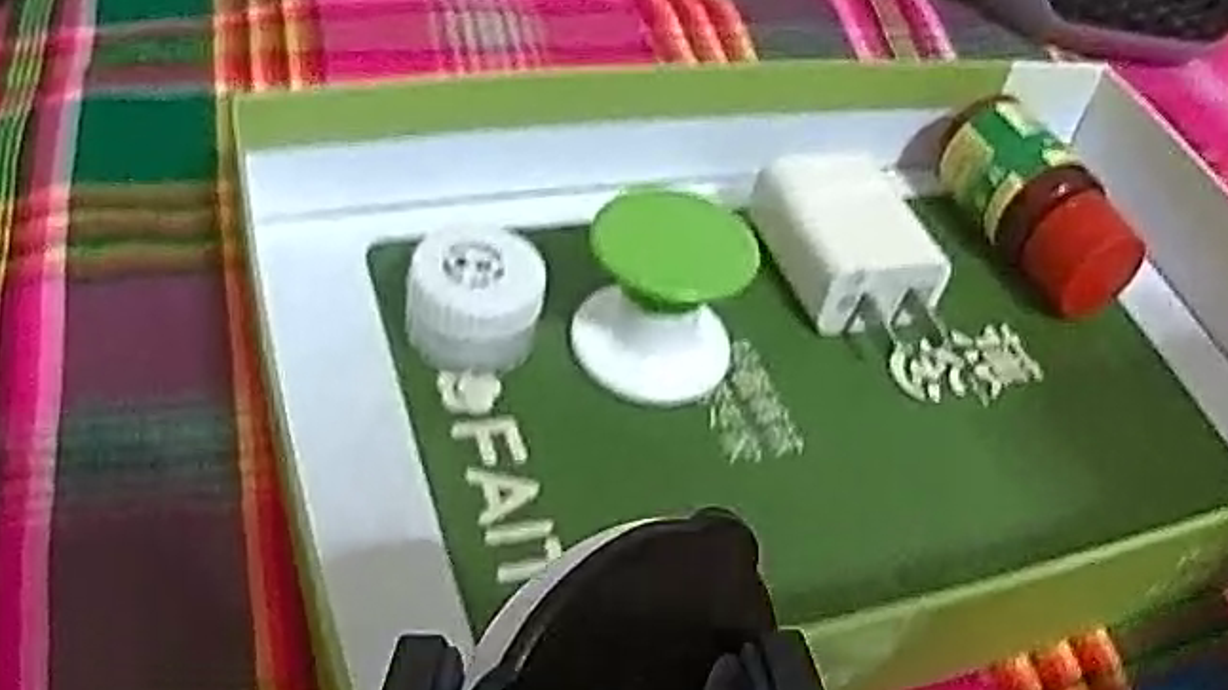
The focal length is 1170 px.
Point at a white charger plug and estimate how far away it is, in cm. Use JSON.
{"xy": [850, 240], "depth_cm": 25.1}
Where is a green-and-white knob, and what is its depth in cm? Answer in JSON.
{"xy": [670, 265], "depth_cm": 22.1}
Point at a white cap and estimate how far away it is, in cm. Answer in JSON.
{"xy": [474, 293], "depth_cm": 22.4}
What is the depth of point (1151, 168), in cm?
29.4
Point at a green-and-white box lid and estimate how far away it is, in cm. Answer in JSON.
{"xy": [1221, 236], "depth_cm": 27.4}
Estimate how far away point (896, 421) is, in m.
0.242
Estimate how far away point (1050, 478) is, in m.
0.237
